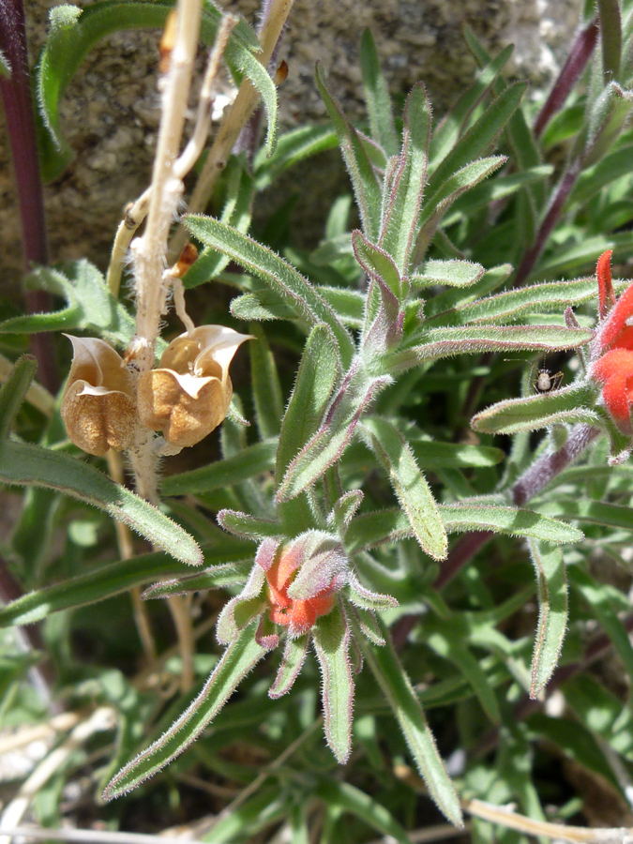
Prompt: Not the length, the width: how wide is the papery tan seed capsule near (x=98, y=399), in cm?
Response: 0.7

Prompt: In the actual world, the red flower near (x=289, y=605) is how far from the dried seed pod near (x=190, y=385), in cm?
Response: 2.4

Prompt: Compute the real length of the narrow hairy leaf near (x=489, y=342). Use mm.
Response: 21

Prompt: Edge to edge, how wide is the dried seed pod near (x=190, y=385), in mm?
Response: 8

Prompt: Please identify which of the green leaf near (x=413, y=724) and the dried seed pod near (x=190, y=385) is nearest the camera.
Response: dried seed pod

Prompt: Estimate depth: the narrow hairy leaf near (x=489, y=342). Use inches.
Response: 4.5

